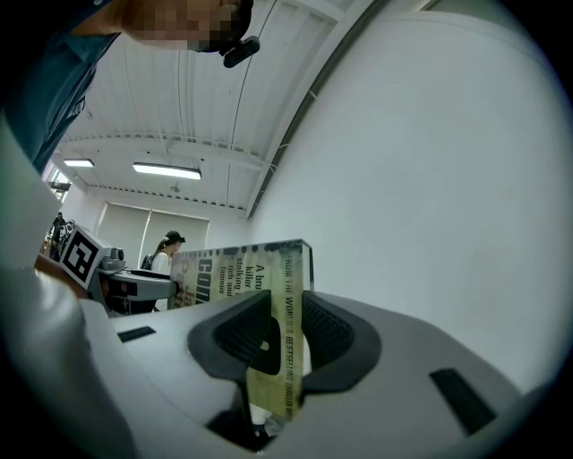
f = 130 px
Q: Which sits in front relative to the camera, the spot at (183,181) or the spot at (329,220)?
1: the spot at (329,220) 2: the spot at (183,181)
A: 1: the spot at (329,220)
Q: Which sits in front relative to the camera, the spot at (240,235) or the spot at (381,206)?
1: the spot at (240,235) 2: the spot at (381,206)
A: 2: the spot at (381,206)
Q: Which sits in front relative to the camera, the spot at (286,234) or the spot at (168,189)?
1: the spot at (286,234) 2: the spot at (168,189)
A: 1: the spot at (286,234)
